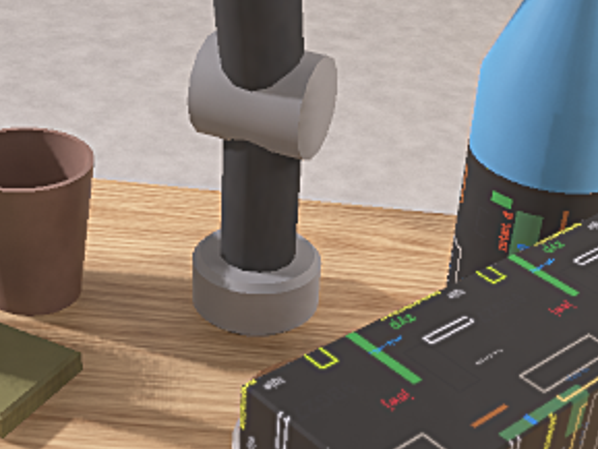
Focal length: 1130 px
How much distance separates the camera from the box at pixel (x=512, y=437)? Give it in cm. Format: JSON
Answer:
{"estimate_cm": 24.1}
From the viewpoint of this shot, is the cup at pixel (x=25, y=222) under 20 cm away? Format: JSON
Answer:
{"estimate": false}
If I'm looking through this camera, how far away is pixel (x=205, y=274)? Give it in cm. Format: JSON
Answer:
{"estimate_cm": 61.8}
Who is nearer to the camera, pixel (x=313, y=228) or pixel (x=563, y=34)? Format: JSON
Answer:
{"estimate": "pixel (x=563, y=34)"}
